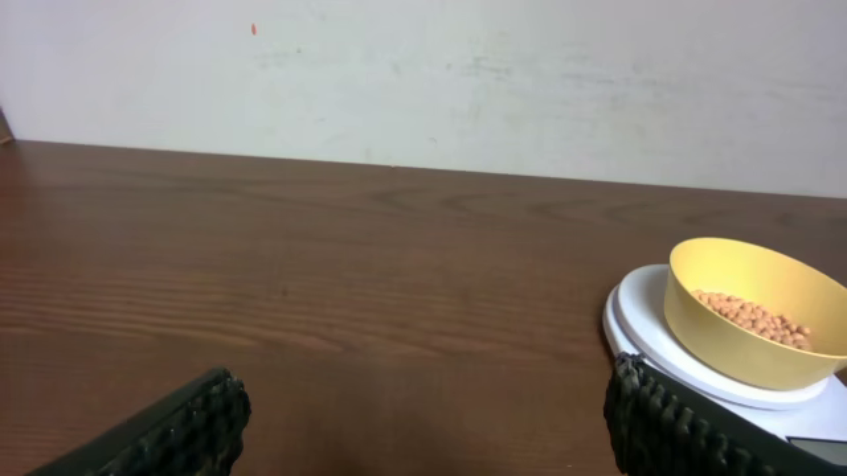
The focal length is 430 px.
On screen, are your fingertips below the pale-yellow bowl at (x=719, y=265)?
Yes
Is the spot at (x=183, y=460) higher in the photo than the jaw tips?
No
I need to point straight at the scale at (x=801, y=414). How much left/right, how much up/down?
Right: 23.6 cm, down: 14.5 cm
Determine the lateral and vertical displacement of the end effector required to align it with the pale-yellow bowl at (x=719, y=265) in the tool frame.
Right: 22.8 cm, down: 9.2 cm
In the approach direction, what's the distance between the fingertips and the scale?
12.2 cm
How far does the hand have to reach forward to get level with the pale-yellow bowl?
21.9 cm
